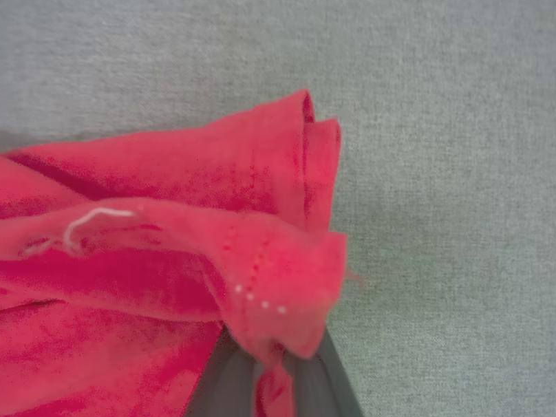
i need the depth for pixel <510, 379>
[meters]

It's roughly 0.145 meters from the lens.

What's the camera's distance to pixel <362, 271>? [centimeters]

Roughly 14.3 centimeters.

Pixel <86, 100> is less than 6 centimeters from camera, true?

No

